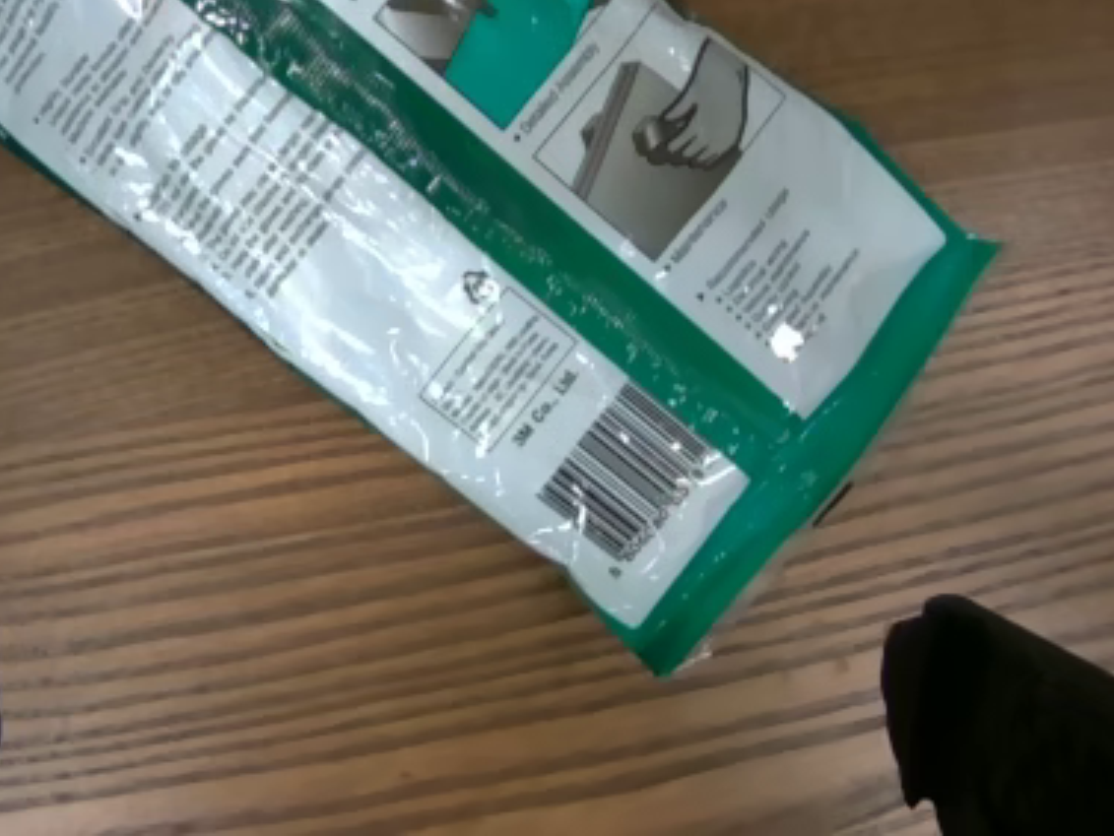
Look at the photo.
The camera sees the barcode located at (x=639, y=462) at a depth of 23 cm.
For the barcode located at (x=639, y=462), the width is 3 cm.
